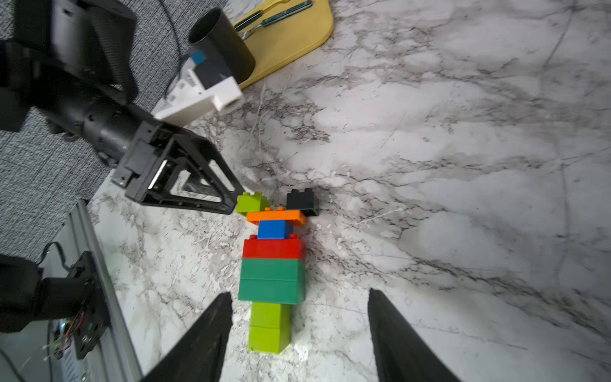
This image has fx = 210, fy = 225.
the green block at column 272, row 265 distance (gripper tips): 13.1 centimeters.
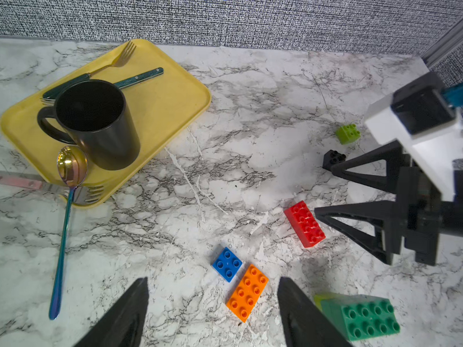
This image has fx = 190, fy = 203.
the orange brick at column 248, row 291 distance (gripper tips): 20.3 centimeters.
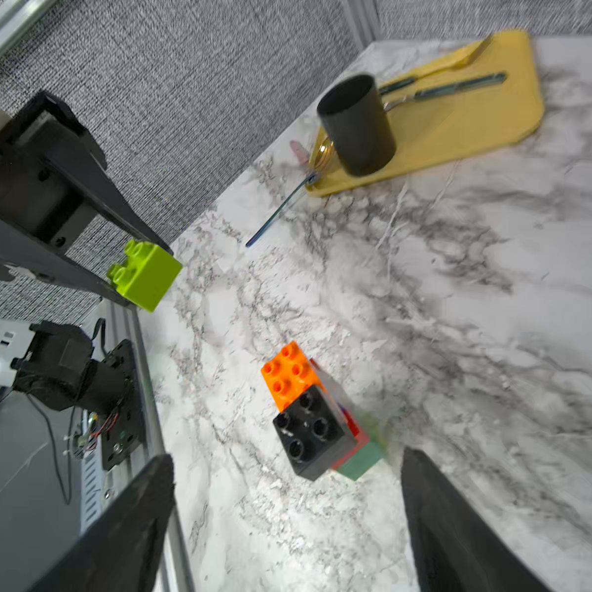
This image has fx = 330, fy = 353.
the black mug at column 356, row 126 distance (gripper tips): 42.4 centimeters.
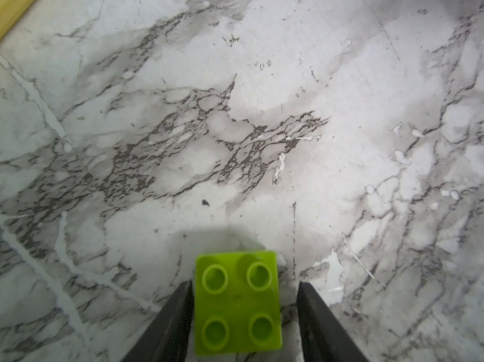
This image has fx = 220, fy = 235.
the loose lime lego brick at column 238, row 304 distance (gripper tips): 1.7 centimeters.
